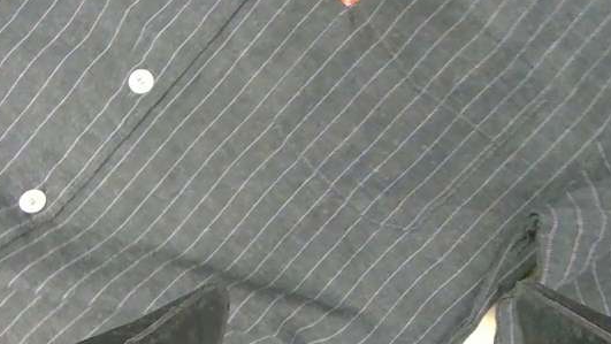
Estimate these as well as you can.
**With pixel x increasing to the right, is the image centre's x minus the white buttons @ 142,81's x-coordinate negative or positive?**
positive

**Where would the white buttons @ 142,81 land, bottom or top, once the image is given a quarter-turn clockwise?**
top

